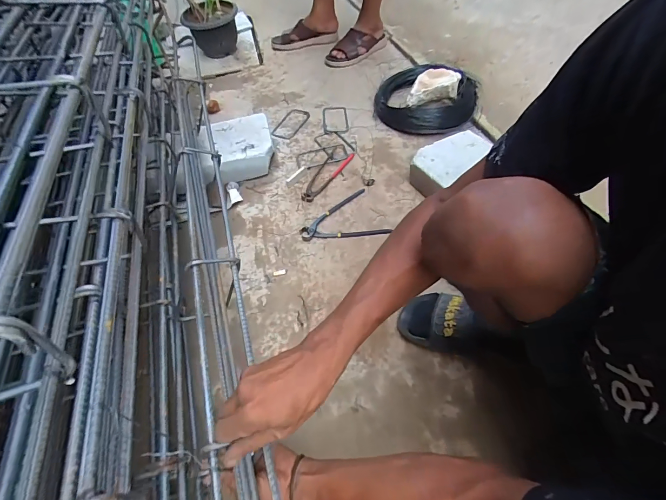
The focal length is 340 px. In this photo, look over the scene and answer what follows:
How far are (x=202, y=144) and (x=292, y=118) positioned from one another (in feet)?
1.061

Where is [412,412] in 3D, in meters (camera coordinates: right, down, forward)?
(0.134, 0.272, 0.572)

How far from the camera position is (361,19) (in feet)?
4.140

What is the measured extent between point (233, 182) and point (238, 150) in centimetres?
8.3

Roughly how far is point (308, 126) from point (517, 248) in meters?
0.940

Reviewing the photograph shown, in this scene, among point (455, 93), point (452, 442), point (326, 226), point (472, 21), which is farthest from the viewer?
point (472, 21)

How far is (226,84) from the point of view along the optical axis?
4.182ft

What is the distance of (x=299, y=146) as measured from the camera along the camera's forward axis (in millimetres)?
1017

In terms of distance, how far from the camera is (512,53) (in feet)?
3.891

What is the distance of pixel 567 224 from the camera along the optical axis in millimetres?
239

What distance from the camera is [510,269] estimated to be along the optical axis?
25.2 centimetres

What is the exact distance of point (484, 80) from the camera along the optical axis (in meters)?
1.107

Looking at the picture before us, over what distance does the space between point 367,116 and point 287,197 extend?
1.300 ft

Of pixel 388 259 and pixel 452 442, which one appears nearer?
pixel 388 259

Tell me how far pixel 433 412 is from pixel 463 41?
132.7 cm

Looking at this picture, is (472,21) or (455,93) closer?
(455,93)

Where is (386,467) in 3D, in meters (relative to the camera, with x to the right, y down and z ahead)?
(0.060, 0.241, 0.377)

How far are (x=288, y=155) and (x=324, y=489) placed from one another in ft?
2.701

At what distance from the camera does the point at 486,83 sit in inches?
43.08

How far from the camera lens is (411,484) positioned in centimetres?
34.9

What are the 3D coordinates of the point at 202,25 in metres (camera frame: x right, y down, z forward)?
(-0.493, -0.848, 1.286)

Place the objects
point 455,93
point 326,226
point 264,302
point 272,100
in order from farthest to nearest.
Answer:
point 272,100 > point 455,93 > point 326,226 > point 264,302

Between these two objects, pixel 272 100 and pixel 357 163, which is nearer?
pixel 357 163
